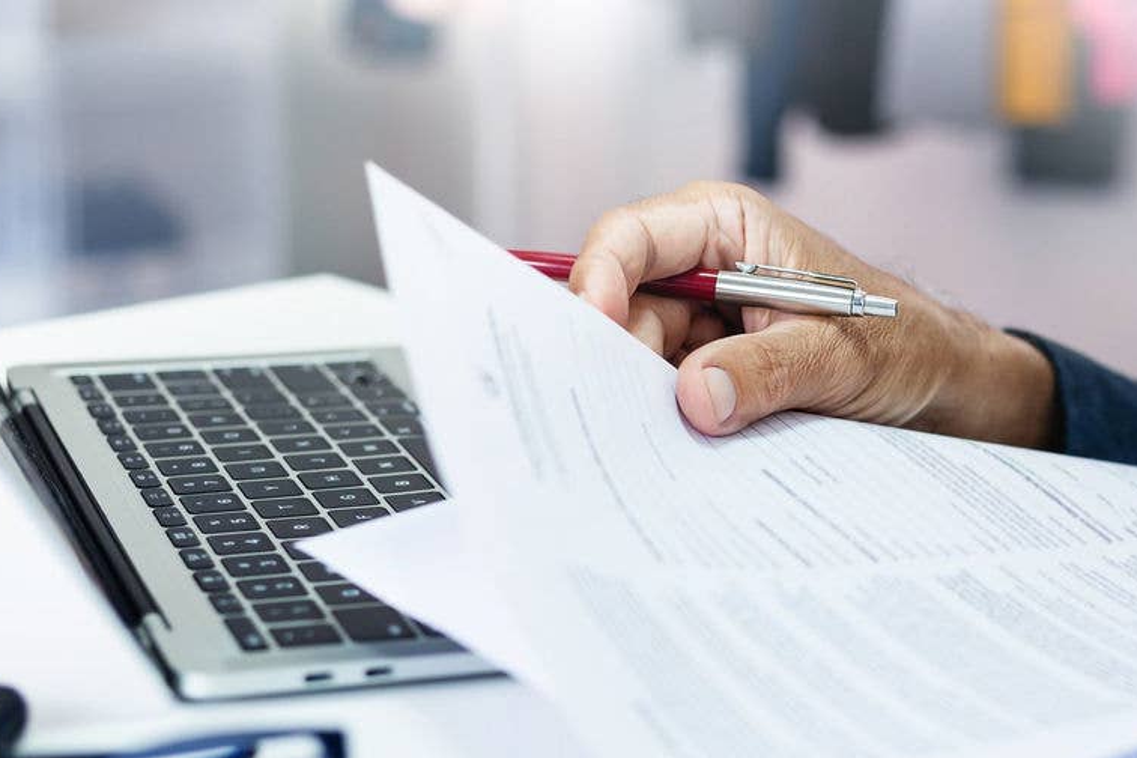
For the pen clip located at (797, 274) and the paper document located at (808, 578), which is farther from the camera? the pen clip
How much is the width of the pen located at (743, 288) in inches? around 0.5 inches
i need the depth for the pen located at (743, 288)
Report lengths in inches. around 33.0 inches
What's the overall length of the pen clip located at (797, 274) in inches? around 1.5 inches
